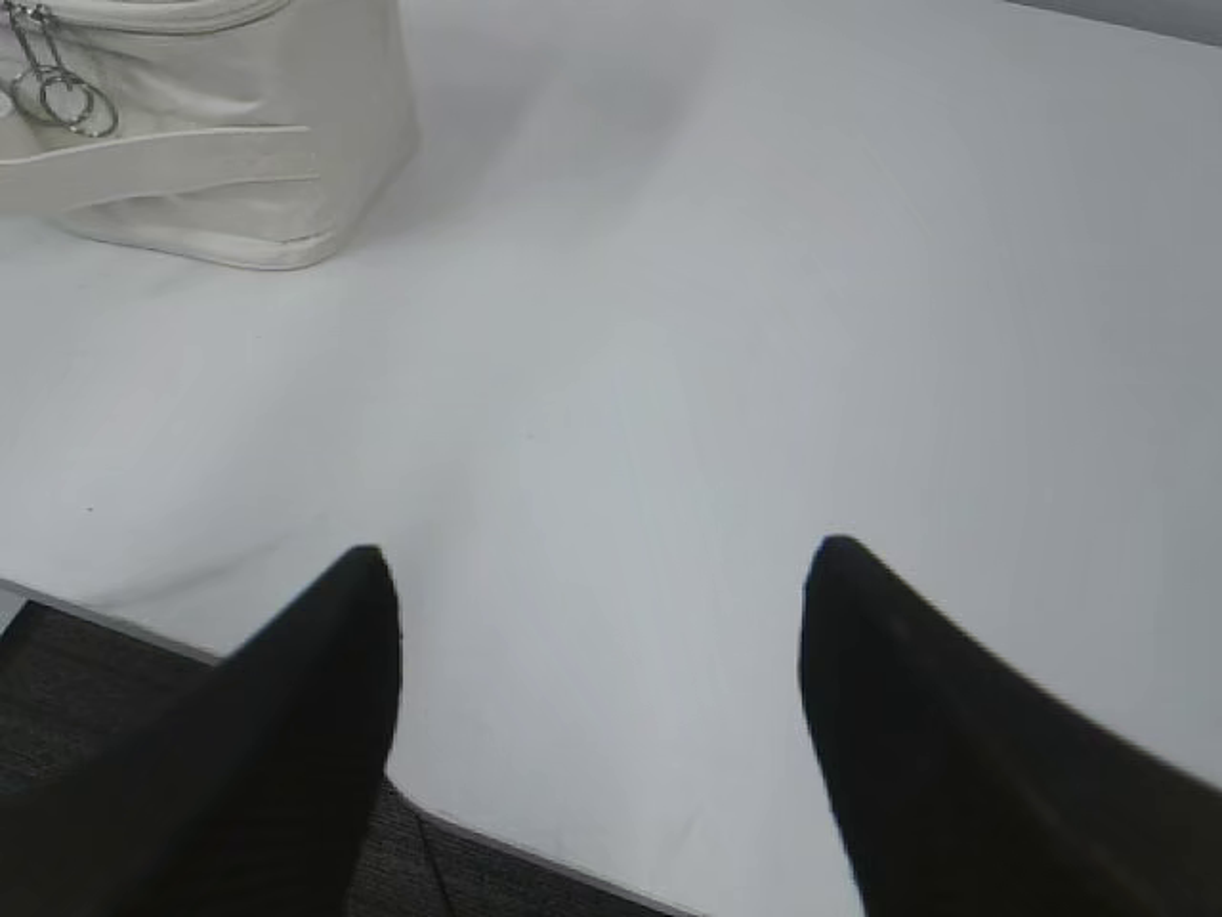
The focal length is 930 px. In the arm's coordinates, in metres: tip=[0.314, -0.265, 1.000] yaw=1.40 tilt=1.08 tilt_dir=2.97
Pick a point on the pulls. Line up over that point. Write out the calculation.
Pulls: at (58, 86)
Where the gripper would land: below the image
Offset right in the image ≈ -0.219 m
Offset up in the image ≈ 0.295 m
Image right, in the arm's axes = (cos(yaw), sin(yaw)) = (cos(1.40), sin(1.40)) = (0.170, 0.985)
Image up, in the arm's axes = (-sin(yaw), cos(yaw)) = (-0.985, 0.170)
Move = offset right × image right + offset up × image up = -0.219 × (0.170, 0.985) + 0.295 × (-0.985, 0.170) = (-0.328, -0.166) m
Target = tip + move = (0.314, -0.265) + (-0.328, -0.166) = (-0.014, -0.431) m
Length of the move = √((-0.328)² + (-0.166)²) = 0.368 m
Already lined up (within 0.02 m)? 0.368 ≥ 0.02, so no
